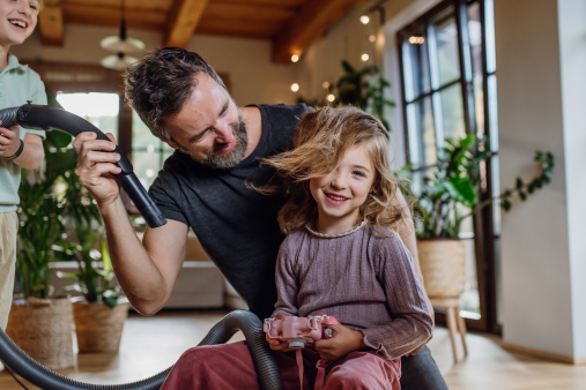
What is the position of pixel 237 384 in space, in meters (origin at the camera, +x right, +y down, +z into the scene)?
(-0.10, 0.35, 1.03)

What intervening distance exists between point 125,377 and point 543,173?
7.49 ft

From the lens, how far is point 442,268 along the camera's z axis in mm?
2929

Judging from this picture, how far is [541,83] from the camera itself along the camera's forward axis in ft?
9.49

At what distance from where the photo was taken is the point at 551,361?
2.76 meters

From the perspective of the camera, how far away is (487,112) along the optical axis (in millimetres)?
3602

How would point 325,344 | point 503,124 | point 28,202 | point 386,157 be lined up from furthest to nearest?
1. point 503,124
2. point 28,202
3. point 386,157
4. point 325,344

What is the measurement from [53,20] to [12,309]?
144 inches

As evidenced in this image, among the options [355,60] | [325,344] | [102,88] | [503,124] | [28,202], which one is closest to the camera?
[325,344]

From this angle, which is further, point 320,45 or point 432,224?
point 320,45

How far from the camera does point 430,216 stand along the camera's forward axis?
320 centimetres

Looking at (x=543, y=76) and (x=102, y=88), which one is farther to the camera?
(x=102, y=88)

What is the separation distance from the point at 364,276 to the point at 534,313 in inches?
88.7

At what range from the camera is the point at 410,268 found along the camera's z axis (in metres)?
1.04

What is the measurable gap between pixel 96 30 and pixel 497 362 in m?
5.46

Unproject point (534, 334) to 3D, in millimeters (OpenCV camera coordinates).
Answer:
(1298, 748, 2947)

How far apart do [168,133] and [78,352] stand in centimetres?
230

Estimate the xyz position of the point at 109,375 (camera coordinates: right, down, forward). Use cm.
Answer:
(-83, 82, 250)

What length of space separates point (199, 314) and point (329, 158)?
12.7 ft

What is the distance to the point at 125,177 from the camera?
107cm

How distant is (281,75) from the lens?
6.81 m

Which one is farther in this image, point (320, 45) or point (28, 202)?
point (320, 45)

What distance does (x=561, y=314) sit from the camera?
277cm
